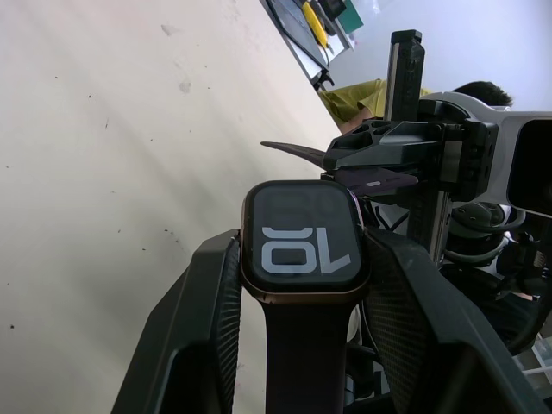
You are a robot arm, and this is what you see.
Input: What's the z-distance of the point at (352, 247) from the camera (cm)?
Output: I'd estimate 9.1 cm.
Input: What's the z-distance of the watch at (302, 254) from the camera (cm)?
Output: I'd estimate 9.0 cm.
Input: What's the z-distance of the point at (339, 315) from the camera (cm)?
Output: I'd estimate 8.9 cm.
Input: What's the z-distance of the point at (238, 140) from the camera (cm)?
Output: I'd estimate 28.3 cm.
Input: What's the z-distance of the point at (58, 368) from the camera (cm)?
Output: I'd estimate 10.9 cm.
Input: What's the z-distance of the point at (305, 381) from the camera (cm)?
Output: I'd estimate 9.1 cm.
